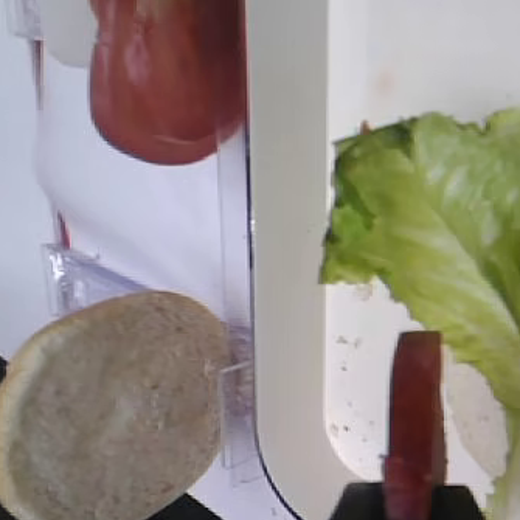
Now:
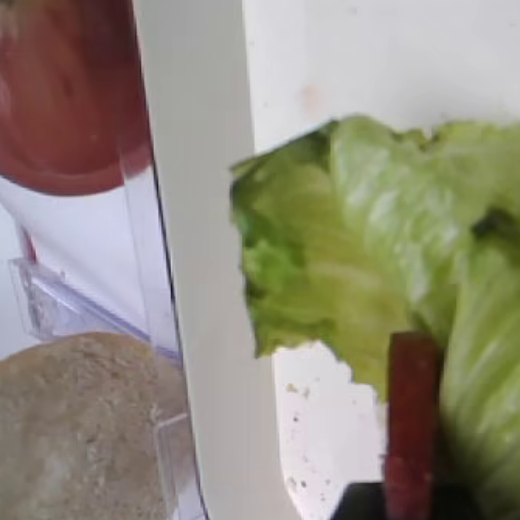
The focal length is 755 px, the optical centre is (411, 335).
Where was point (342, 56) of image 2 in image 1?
[418, 48]
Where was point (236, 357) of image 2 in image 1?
[296, 310]
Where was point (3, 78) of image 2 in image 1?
[142, 52]
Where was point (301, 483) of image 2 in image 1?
[344, 428]
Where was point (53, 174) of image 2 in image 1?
[164, 139]
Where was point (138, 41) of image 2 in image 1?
[247, 31]
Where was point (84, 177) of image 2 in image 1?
[186, 144]
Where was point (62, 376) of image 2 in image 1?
[137, 325]
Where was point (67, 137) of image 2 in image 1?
[181, 107]
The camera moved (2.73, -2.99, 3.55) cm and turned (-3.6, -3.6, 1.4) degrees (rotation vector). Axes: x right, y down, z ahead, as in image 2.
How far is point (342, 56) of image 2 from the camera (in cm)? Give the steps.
Match in image 1: (418, 48)
Lens distortion: small
With the camera's turn undone = (418, 48) rotated by (3.6, 3.6, -1.4) degrees = (459, -9)
Parallax in x = 459 - 342 = 117 px
Pixels from centre = 459 - 411 = 48 px
Depth = (focal length * move right - pixels from centre * move ahead) / parallax = (755 * 2.73 - 48 * 3.55) / 117 = (2061.15 - 170.4) / 117 = 1890.75 / 117 = 16.2 cm
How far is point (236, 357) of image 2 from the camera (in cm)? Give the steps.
Match in image 1: (296, 310)
Lens distortion: small
With the camera's turn undone = (296, 310) rotated by (3.6, 3.6, -1.4) degrees = (343, 265)
Parallax in x = 343 - 236 = 107 px
Pixels from centre = 343 - 411 = -68 px
Depth = (focal length * move right - pixels from centre * move ahead) / parallax = (755 * 2.73 - (-68) * 3.55) / 107 = (2061.15 - (-241.4)) / 107 = 2302.55 / 107 = 21.5 cm
